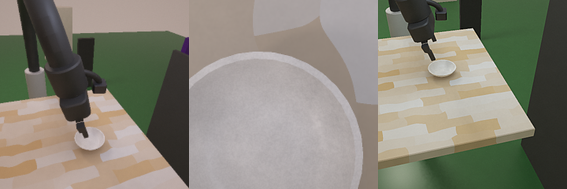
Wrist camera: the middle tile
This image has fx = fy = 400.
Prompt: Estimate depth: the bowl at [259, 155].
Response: That's 0.18 m.

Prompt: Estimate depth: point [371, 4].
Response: That's 0.19 m.

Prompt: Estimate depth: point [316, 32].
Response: That's 0.19 m.

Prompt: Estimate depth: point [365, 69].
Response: That's 0.19 m.

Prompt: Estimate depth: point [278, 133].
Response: That's 0.18 m.

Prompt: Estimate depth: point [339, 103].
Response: That's 0.17 m.

